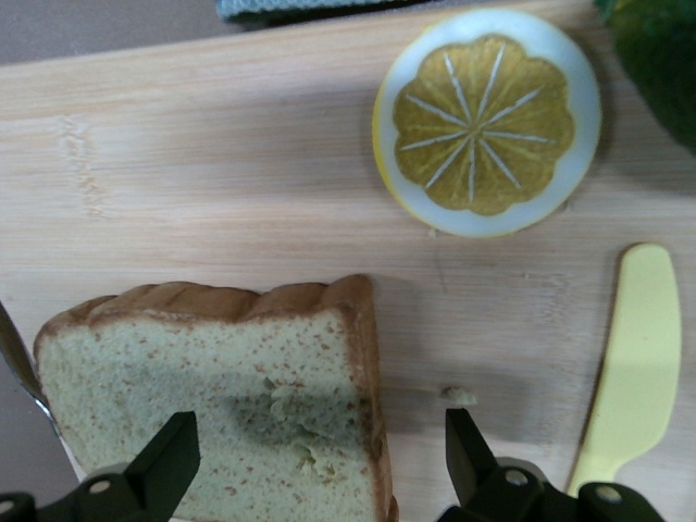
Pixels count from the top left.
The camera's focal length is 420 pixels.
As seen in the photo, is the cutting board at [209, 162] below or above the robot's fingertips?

The cutting board at [209, 162] appears above the robot's fingertips in the photo.

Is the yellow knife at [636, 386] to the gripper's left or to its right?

Hmm, right.

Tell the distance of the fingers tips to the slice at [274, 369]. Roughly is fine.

It measures 4 cm.

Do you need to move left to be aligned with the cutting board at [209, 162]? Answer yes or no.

yes

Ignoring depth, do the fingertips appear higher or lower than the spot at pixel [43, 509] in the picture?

The fingertips are higher in the picture.

